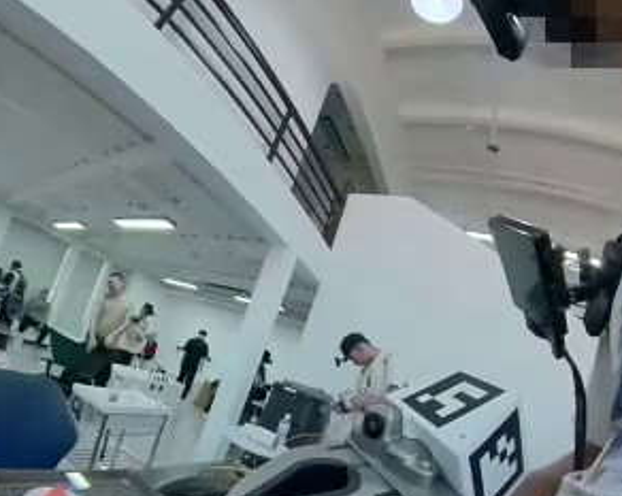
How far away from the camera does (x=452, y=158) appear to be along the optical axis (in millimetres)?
6419

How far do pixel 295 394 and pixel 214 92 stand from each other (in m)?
2.609

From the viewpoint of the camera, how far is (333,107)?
19.594 feet

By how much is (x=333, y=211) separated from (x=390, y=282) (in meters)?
1.400

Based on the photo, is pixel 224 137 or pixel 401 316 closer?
pixel 224 137

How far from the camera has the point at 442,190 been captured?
7292 mm

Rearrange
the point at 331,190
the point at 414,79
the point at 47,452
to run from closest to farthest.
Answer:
the point at 47,452, the point at 331,190, the point at 414,79

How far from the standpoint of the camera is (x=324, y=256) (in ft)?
13.946

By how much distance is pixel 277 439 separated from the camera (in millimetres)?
1721

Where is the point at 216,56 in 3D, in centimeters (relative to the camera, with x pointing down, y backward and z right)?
(-157.6, -249.4, -66.8)

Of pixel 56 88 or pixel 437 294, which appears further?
pixel 437 294

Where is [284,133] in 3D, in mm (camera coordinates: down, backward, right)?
(-1184, -3408, -241)

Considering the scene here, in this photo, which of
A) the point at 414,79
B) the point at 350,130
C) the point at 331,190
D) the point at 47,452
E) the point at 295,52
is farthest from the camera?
the point at 350,130

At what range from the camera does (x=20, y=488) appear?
40.3 centimetres

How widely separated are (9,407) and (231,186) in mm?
2186

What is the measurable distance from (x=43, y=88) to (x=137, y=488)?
295.6 centimetres

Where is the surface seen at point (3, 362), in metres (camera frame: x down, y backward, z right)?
(0.569, -1.271, -1.811)

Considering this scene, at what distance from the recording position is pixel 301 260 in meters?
3.750

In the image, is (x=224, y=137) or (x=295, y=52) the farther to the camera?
(x=295, y=52)

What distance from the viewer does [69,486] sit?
20.24 inches

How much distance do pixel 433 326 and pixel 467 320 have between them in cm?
36.8

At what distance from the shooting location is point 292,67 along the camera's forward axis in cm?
357.7

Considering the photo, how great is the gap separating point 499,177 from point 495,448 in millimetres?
7191
